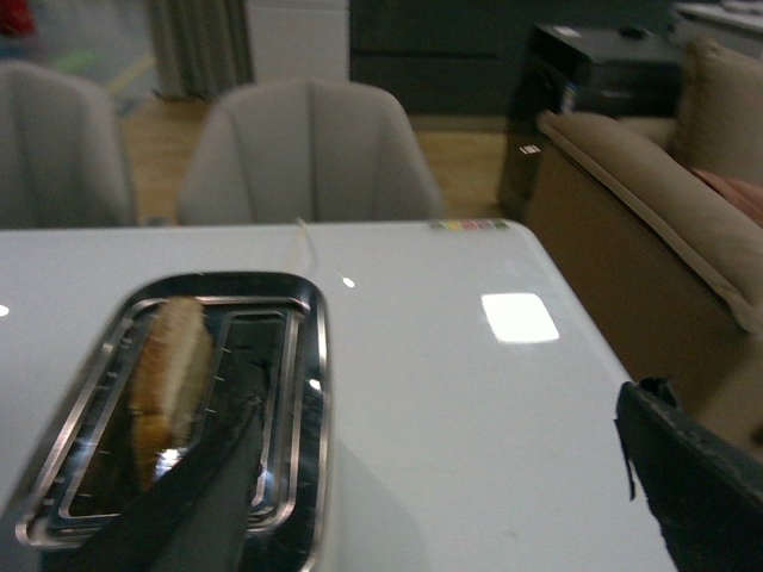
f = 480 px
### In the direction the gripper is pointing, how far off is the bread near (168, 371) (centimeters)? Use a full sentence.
To be level with the bread near (168, 371), the gripper must still advance 12.3 centimeters.

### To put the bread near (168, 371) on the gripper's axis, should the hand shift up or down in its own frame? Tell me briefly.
It's down.

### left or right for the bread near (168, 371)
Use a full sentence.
To bring the tool in line with the bread near (168, 371), nudge it left.

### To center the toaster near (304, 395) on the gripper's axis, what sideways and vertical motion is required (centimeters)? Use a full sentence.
It's 5.4 centimeters left and 12.2 centimeters down in the gripper's frame.

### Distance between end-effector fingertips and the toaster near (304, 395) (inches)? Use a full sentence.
From the end effector fingertips to the toaster near (304, 395) it is 7.4 inches.

